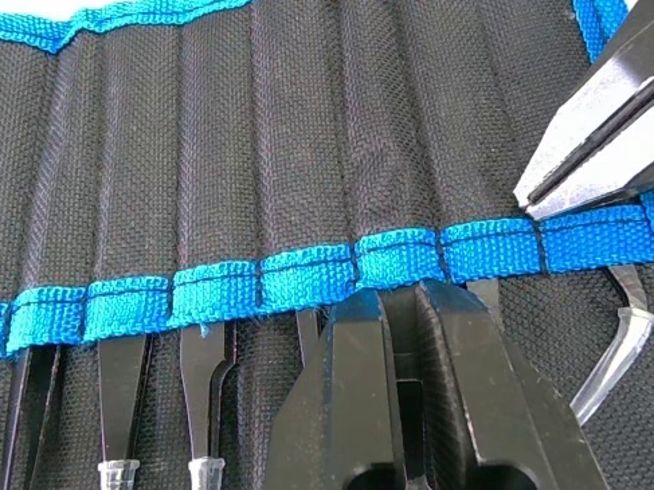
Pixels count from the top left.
The tweezers at pixel (210,463) lies at roughly 10 cm from the camera.
Between pixel (633,235) and pixel (387,11), the nearer to the camera turns out to be pixel (633,235).
The camera is separated from pixel (245,192) by 11 cm.
The camera sees pixel (537,63) at a depth of 12 cm.
The distance from the camera to pixel (588,365) is 9 cm.
Of the two, pixel (184,109) and pixel (630,458), the one nearest the camera is pixel (630,458).
Straight-line distance, the tweezers at pixel (210,463) to pixel (387,11): 11 cm.
